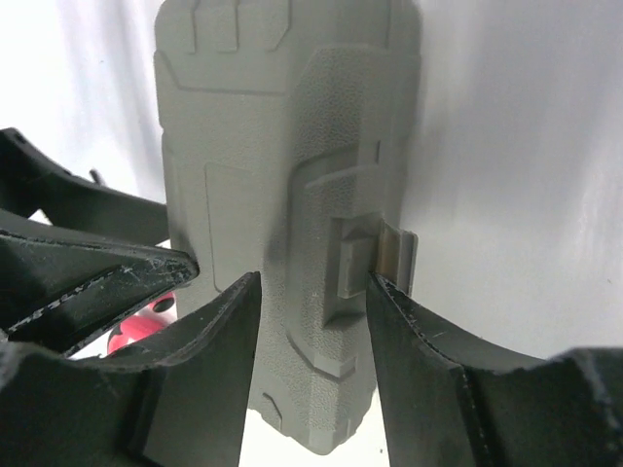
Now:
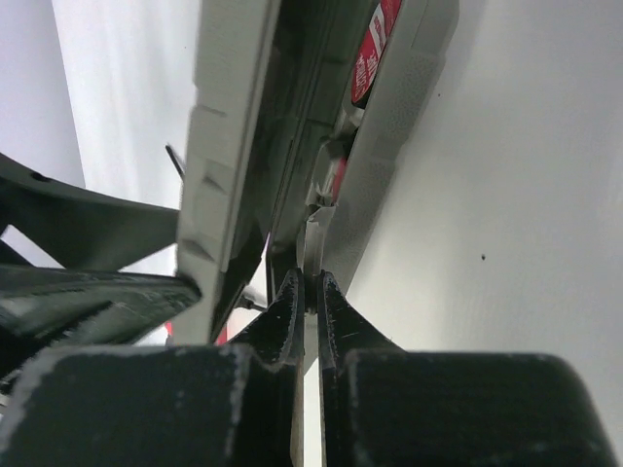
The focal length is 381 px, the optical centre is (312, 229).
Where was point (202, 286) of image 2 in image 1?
moved
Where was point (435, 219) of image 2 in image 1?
hidden
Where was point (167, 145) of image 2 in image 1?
[93, 170]
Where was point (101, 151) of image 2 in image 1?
hidden
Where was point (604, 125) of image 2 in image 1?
[564, 184]
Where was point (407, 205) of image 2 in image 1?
hidden
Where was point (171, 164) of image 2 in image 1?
hidden
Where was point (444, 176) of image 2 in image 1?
hidden
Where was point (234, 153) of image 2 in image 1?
moved
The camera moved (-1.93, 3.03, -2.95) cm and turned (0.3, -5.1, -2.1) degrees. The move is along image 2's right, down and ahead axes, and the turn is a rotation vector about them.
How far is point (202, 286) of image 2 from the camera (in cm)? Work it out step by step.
Match in image 1: it moved, so can't triangulate
Depth by eye ~ 17.7 cm
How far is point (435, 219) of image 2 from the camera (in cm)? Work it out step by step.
Match in image 1: hidden, so can't triangulate
Depth by eye ~ 20.9 cm
